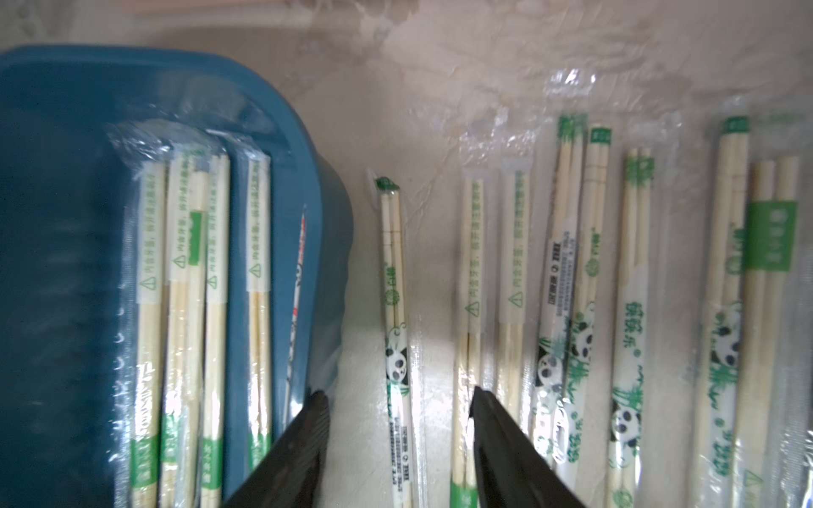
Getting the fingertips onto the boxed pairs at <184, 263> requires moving twelve centimetres to the left, one centimetre up and eight centimetres forward.
